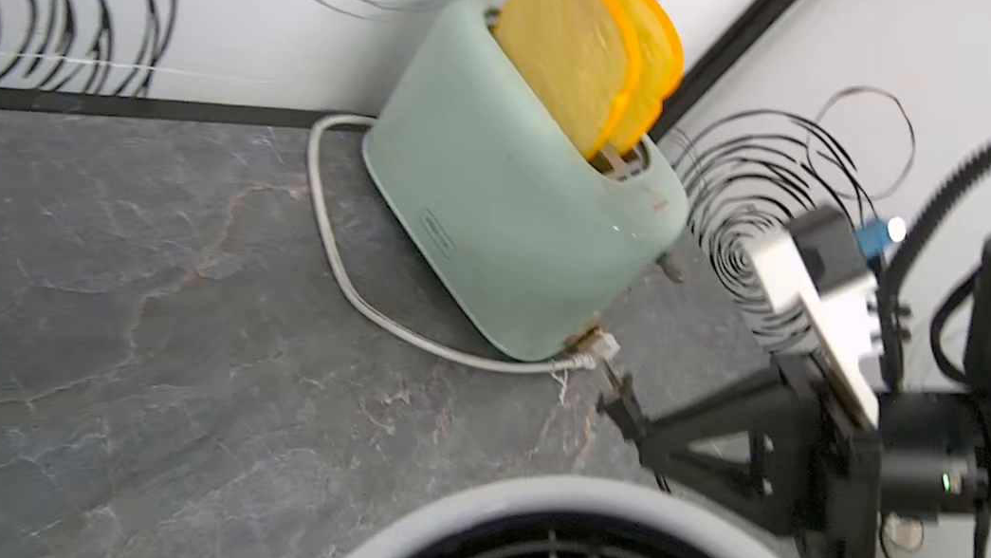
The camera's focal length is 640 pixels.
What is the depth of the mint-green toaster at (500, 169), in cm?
45.4
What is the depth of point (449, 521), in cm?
8.2
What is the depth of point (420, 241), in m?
0.492
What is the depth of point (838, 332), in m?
0.293
